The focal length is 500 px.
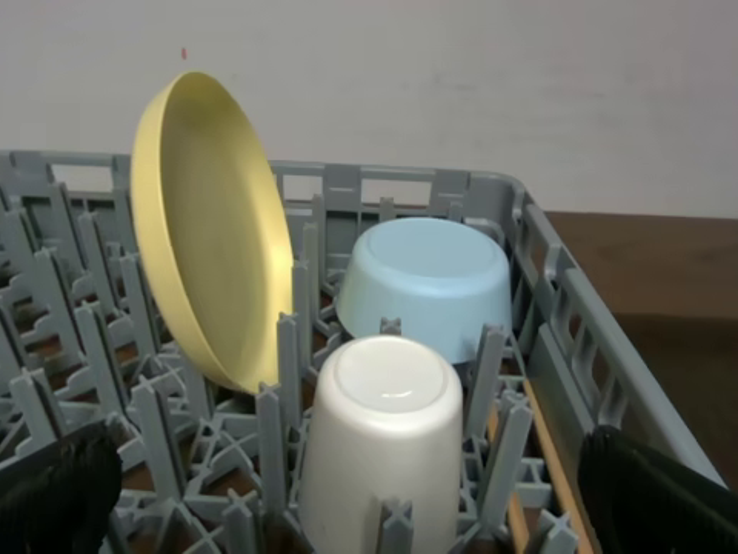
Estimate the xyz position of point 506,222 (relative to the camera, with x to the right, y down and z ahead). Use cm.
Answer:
(11.3, -4.5, 41.9)

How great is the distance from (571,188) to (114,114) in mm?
543

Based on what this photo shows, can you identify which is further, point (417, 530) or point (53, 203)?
point (53, 203)

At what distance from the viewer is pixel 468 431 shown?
0.28 meters

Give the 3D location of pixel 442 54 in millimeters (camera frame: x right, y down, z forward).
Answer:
(76, -234, 530)

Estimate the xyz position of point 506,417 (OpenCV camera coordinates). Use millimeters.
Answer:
(56, 58, 208)

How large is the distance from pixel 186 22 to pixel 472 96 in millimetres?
314

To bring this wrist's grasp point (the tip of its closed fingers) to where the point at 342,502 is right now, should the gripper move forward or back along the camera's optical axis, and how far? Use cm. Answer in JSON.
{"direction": "forward", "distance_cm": 9.7}

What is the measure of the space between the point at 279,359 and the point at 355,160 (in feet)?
1.24

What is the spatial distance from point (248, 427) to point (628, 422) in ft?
0.65

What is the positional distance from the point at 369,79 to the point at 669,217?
0.40m

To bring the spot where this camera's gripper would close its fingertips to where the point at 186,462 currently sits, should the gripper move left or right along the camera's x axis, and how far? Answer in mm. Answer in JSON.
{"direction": "left", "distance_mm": 93}

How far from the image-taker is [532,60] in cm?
53.3

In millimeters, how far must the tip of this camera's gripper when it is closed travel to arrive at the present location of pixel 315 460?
111

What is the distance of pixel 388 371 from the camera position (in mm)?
195

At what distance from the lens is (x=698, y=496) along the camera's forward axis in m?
0.07

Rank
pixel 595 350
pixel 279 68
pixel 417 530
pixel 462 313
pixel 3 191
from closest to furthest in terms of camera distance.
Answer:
1. pixel 417 530
2. pixel 595 350
3. pixel 462 313
4. pixel 3 191
5. pixel 279 68

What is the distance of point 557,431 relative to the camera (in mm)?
285

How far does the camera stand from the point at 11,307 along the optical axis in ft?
1.24

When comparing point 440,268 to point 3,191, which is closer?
point 440,268

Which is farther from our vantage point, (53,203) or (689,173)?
(689,173)

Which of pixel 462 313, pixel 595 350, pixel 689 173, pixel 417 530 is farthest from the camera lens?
pixel 689 173

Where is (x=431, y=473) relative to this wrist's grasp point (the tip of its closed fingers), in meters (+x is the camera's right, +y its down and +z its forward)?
(0.029, 0.040, 0.093)

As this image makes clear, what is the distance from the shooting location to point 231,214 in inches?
12.97

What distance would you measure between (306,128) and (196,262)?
343 millimetres

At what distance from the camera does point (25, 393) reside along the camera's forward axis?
8.11 inches

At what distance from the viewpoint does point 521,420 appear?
20.7 cm
